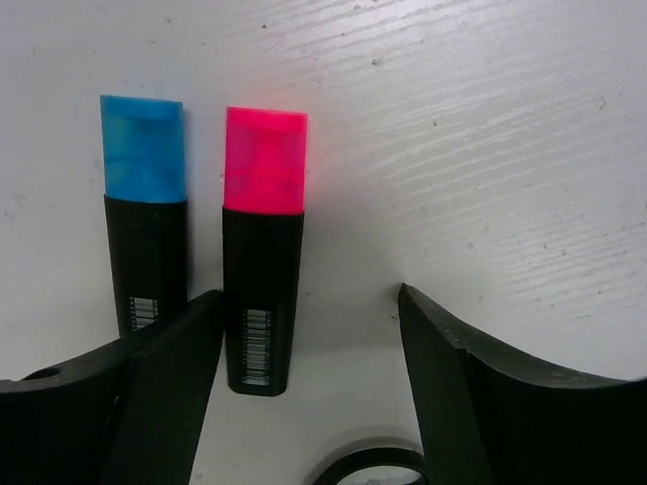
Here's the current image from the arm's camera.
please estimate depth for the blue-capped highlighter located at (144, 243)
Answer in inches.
5.1 in
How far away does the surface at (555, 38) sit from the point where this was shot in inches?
4.8 in
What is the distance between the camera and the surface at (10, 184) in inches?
5.7 in
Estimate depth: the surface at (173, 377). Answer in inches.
3.8 in
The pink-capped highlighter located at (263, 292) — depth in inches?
5.3 in
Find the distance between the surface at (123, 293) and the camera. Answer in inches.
5.4 in
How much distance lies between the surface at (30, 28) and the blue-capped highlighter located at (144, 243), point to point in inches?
3.1 in
